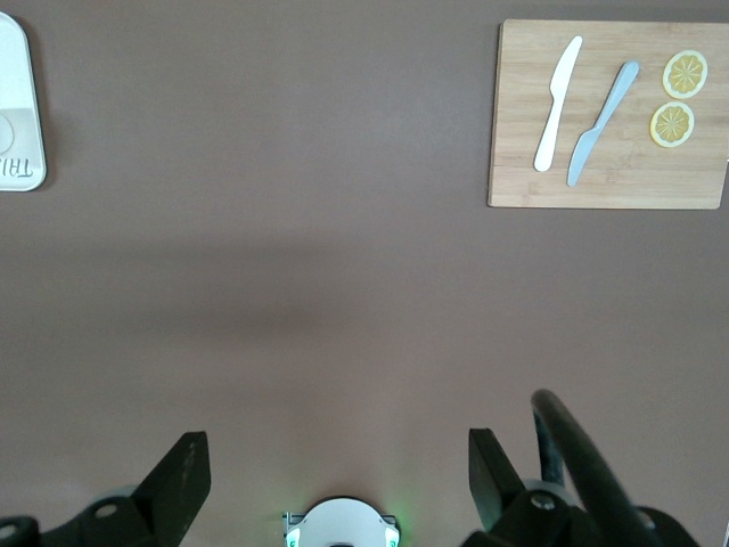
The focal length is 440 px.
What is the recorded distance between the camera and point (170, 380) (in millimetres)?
671

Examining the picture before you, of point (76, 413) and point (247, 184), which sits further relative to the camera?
point (76, 413)

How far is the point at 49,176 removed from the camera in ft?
1.97

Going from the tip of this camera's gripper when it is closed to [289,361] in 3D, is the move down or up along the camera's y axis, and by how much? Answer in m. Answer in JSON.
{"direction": "down", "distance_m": 0.071}

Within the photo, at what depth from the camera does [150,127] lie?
58.9 centimetres

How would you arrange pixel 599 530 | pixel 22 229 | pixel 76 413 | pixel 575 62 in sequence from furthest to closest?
pixel 76 413, pixel 22 229, pixel 575 62, pixel 599 530

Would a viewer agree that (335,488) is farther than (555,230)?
Yes

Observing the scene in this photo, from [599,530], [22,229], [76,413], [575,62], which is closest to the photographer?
[599,530]

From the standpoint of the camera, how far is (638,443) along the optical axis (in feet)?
2.34

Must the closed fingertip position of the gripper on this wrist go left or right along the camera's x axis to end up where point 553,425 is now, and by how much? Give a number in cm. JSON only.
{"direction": "right", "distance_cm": 6.4}

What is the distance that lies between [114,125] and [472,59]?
485 millimetres

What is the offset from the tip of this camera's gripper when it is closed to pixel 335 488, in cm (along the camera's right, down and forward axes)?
(-4.1, 29.0, 55.6)

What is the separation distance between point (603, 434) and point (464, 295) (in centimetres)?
33.6

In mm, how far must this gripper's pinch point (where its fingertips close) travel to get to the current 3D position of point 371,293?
485

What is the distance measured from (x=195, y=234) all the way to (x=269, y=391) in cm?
26.1

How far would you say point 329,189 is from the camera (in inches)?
24.10

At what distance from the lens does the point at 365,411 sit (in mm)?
690

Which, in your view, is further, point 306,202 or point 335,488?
point 335,488

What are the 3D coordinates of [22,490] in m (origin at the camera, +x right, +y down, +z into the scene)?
(-0.558, 0.348, 0.708)

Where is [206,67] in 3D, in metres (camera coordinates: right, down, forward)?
(-0.210, -0.272, 0.573)

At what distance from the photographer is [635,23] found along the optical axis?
0.56 m

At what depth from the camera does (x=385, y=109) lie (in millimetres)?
590

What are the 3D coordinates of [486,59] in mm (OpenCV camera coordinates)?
(159, -285, 579)

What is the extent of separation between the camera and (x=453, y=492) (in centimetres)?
72.7

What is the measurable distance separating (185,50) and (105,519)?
0.61m

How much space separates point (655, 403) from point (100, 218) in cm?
88.7
